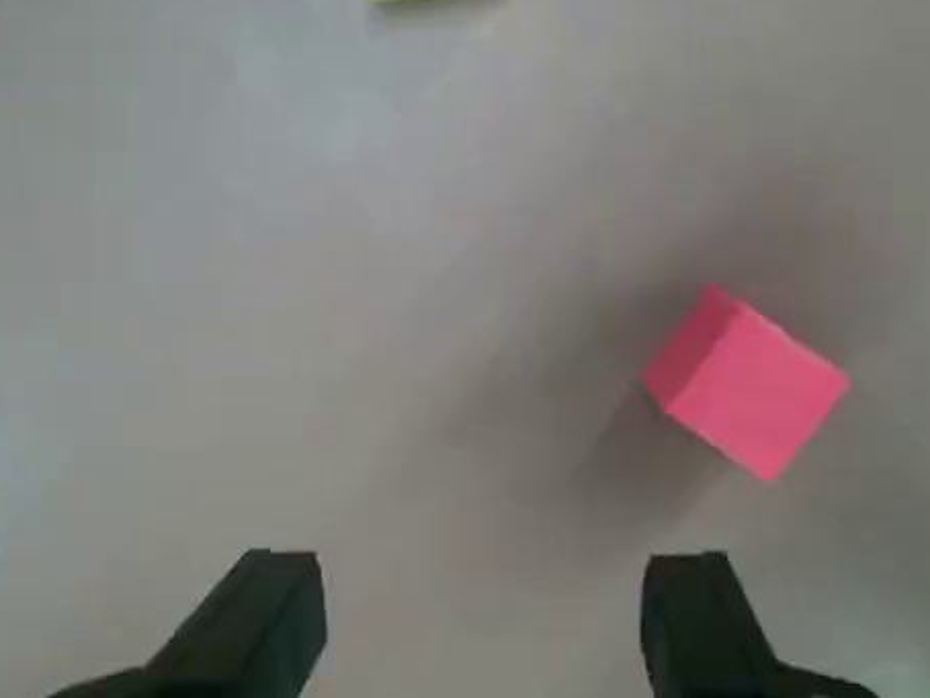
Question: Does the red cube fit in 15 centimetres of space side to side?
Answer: yes

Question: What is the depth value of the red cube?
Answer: 34.4 centimetres

